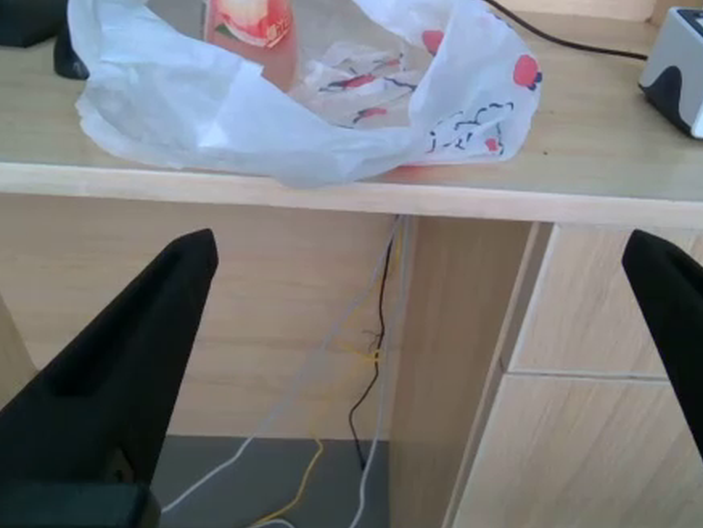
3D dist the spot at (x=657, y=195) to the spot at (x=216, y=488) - 106 cm
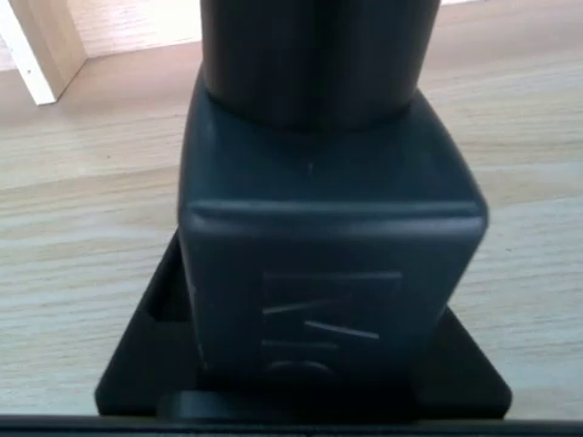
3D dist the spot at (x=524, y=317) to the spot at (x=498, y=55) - 24 cm
